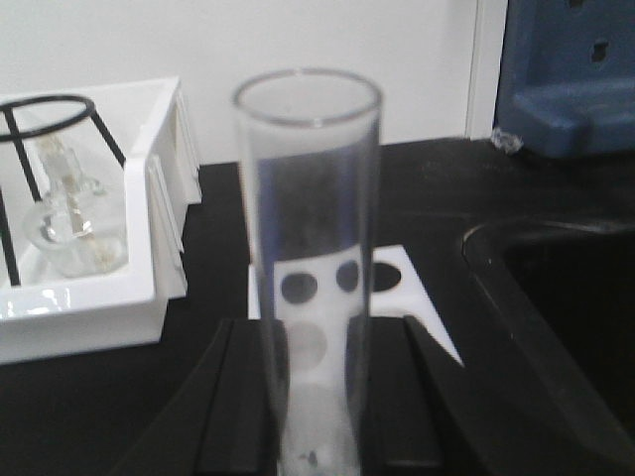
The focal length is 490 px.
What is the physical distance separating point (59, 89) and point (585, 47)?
520mm

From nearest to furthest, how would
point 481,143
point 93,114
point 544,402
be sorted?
point 544,402 < point 93,114 < point 481,143

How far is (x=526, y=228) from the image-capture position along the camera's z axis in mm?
392

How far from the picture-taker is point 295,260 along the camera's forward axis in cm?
7.9

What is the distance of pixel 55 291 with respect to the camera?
0.263m

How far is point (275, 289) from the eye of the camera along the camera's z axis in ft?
0.267

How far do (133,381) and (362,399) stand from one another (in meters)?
0.242

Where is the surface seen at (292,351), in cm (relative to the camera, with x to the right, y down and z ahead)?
(-0.5, 2.3, 8.7)

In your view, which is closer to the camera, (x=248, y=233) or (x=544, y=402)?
(x=544, y=402)

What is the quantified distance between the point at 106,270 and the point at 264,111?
13.06 inches

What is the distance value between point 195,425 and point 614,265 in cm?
40.3

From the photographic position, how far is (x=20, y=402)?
0.282 meters

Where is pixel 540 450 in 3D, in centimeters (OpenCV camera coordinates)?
(2.9, 2.9, 6.4)

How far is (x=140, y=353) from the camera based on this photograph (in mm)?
306

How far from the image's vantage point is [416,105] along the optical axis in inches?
20.93

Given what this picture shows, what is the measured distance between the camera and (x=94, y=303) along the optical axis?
0.866 feet

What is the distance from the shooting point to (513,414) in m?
0.074

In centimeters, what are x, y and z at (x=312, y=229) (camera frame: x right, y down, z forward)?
(-0.1, 0.1, 7.6)

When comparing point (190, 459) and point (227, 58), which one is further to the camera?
point (227, 58)

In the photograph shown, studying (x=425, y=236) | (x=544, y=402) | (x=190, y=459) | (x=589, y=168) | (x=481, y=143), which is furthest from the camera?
(x=481, y=143)

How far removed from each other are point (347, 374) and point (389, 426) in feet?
0.040

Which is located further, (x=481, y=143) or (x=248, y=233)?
(x=481, y=143)
